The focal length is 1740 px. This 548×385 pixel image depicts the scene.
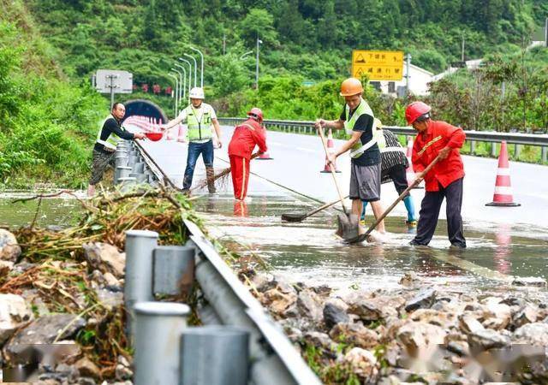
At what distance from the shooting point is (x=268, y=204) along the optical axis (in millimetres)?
25186

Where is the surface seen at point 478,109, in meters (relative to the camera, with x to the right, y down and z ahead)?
(7.26, -2.97, 61.67)

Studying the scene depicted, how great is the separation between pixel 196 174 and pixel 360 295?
81.3 feet

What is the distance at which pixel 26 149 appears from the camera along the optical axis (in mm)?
28788

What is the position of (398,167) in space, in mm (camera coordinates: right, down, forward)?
(1496, -303, 20841)

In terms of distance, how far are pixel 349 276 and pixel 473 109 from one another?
48.8m

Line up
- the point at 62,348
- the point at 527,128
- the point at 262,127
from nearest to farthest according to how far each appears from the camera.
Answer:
the point at 62,348 < the point at 262,127 < the point at 527,128

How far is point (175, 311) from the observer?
205 inches

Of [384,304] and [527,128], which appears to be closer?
[384,304]

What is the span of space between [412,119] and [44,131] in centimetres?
1440

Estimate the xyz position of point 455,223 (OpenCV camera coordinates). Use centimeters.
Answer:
(178, 31, 1694)

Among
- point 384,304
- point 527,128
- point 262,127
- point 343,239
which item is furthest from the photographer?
point 527,128

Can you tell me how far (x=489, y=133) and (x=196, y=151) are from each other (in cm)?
2170

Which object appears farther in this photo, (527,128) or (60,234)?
(527,128)

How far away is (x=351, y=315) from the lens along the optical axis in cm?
1016

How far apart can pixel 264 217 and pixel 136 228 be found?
10780mm

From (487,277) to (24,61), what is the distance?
1484 inches

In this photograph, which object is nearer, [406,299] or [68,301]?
[68,301]

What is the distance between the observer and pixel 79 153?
3259 cm

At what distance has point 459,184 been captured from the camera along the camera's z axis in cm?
1715

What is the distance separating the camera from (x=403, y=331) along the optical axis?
8909 millimetres

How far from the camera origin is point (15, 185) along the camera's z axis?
89.7 ft

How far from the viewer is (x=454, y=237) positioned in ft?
56.2
